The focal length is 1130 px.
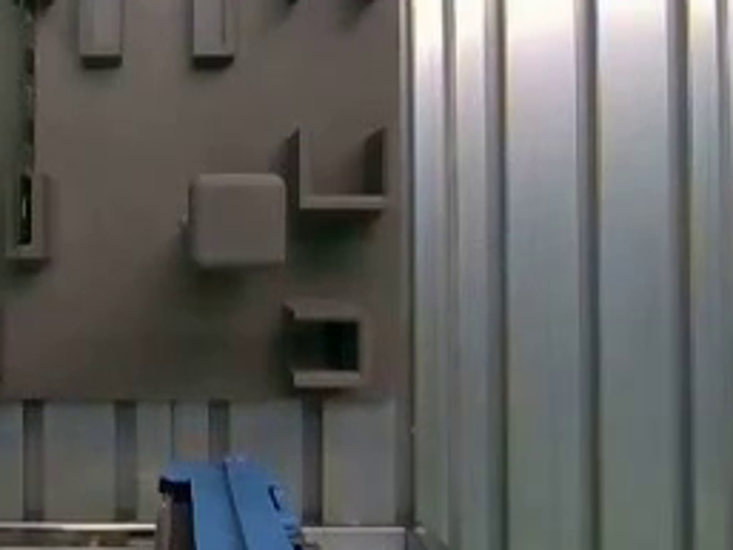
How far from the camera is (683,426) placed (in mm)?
514

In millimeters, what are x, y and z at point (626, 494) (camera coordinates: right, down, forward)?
(109, 94, 510)

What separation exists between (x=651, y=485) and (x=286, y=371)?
0.166m

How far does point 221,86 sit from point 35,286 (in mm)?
115

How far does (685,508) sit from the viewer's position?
515 mm

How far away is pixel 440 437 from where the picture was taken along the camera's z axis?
497 mm

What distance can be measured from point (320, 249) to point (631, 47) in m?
0.162

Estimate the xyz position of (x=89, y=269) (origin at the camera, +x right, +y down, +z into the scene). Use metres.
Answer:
(-0.116, -0.002, 0.464)

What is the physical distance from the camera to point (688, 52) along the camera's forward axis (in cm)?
51.4

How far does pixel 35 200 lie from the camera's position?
0.442 m

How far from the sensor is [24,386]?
459 mm

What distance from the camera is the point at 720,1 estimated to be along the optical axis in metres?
0.516

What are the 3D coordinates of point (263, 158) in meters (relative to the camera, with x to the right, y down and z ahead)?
(-0.044, -0.049, 0.475)

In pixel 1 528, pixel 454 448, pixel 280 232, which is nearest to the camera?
pixel 280 232

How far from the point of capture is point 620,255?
1.671 feet

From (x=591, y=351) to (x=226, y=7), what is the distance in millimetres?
214

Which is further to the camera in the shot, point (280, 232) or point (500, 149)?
point (500, 149)

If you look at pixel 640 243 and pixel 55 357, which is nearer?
pixel 55 357

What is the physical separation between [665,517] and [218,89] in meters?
0.266

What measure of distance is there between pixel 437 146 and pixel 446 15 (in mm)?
57

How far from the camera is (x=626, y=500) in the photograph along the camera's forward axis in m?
0.510

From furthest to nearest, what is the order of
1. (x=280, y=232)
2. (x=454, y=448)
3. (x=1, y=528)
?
(x=454, y=448) → (x=1, y=528) → (x=280, y=232)

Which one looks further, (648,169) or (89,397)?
(648,169)
